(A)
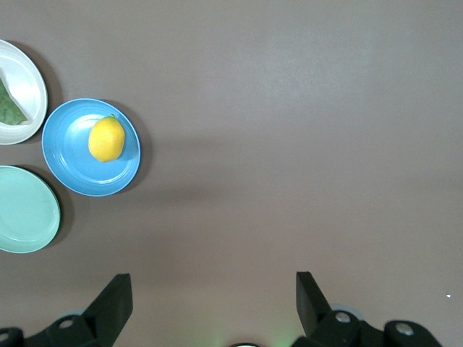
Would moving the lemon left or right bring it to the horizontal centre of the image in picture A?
right

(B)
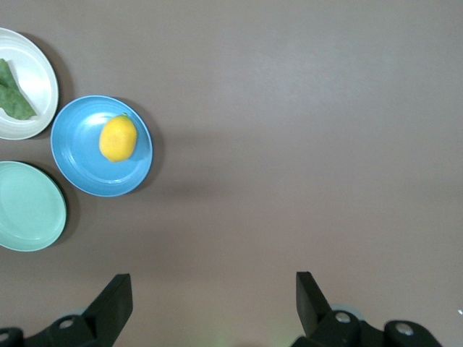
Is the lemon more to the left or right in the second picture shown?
left

